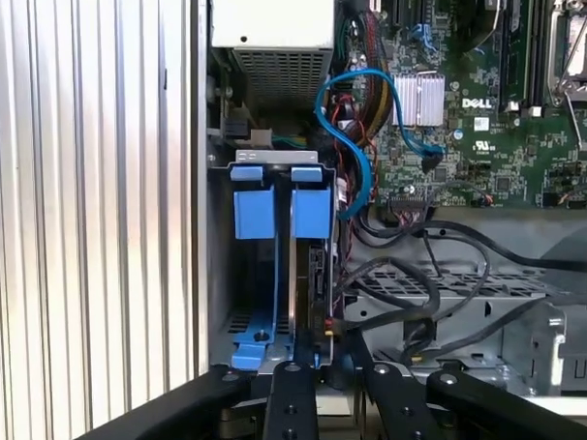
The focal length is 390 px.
From the camera's viewpoint, the farther of the board at x=491, y=115 and the disk at x=313, y=217 is the board.
Given the spot at x=509, y=61 and the spot at x=245, y=110, the farther one from the lens is the spot at x=509, y=61.
From the disk at x=313, y=217 to the board at x=491, y=115 it is 9 in.
The spot at x=166, y=241 and the spot at x=172, y=65 are 6 in apart.
A straight line from the spot at x=509, y=61 to the spot at x=513, y=175 would be 4 in long.
Comparing the spot at x=569, y=407 and the spot at x=172, y=65, the smaller distance from the camera belongs to the spot at x=569, y=407.
